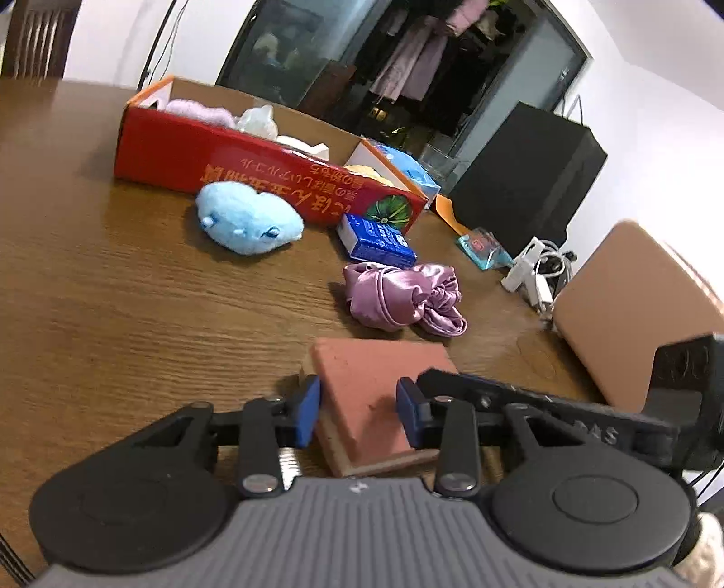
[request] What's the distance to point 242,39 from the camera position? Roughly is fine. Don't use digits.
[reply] one thousand three hundred eighteen millimetres
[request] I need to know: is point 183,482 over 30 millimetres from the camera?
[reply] yes
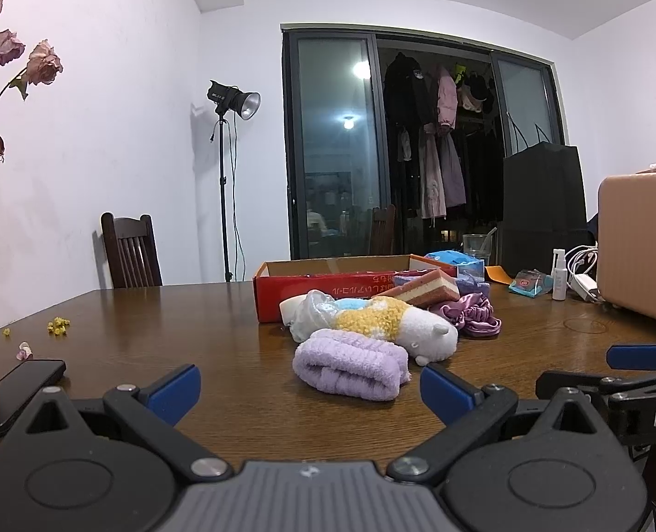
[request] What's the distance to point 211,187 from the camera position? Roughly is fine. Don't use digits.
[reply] two thousand sixty-six millimetres
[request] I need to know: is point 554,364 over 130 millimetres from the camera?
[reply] yes
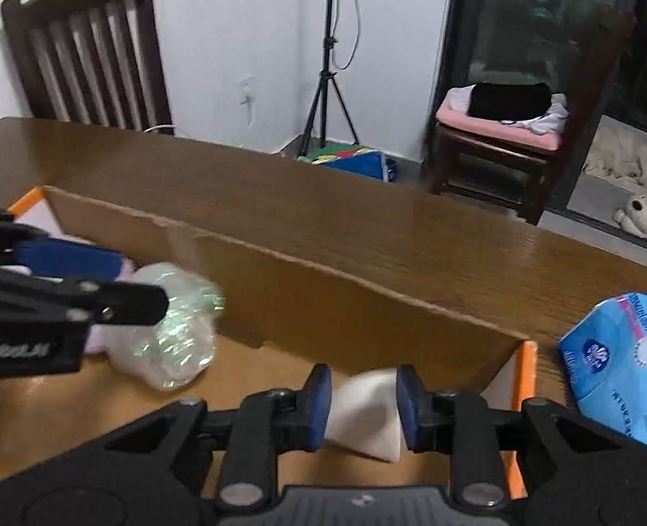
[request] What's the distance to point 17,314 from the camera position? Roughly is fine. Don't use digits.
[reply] ninety-six millimetres
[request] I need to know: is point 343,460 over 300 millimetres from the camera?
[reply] no
